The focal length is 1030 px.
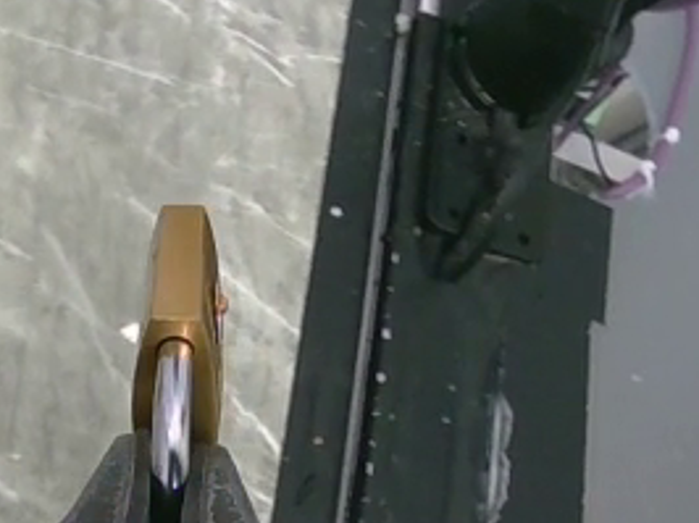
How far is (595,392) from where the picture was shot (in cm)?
51.4

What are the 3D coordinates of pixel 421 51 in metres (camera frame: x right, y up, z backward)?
(0.034, 0.103, -0.526)

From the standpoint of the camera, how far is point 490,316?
0.496 m

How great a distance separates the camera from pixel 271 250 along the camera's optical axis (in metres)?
0.452

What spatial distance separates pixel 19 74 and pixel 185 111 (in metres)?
0.073

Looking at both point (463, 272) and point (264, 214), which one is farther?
point (463, 272)

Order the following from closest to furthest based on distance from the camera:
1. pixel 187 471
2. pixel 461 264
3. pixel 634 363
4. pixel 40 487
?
pixel 187 471 < pixel 40 487 < pixel 461 264 < pixel 634 363

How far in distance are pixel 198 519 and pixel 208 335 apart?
0.040 meters

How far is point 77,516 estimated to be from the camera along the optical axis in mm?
106

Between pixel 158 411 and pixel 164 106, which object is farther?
pixel 164 106

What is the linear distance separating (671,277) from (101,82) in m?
0.314

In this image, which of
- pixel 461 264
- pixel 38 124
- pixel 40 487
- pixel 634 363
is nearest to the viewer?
pixel 40 487

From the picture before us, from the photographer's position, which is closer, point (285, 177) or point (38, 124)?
point (38, 124)

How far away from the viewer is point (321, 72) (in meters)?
0.496

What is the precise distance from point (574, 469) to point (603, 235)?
0.414 feet

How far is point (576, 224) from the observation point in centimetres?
54.1

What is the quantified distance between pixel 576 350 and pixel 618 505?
0.251 ft

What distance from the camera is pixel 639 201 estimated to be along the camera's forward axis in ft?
1.874

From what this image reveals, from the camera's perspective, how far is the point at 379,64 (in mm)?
521

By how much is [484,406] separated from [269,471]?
114 millimetres

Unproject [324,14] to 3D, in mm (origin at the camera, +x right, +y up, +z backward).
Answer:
(-13, 118, -508)

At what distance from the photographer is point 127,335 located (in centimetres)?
40.6

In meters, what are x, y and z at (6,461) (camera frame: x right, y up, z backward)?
(-0.127, -0.074, -0.367)
